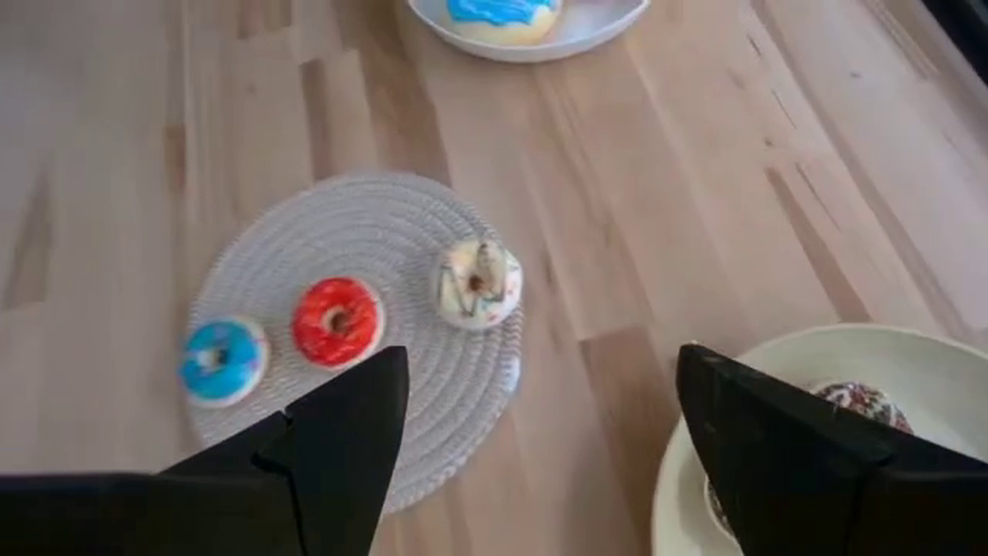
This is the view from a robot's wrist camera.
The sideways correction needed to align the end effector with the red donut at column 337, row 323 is 9.6cm left.
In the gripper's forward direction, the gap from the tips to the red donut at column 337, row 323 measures 13.6cm.
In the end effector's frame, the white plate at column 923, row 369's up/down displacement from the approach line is 5.9cm down.
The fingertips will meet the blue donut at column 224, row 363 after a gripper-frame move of 15.6cm left, 7.6cm down and 13.2cm forward.
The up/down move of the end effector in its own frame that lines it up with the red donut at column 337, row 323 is 5.5cm down.
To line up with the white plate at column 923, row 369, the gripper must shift right.
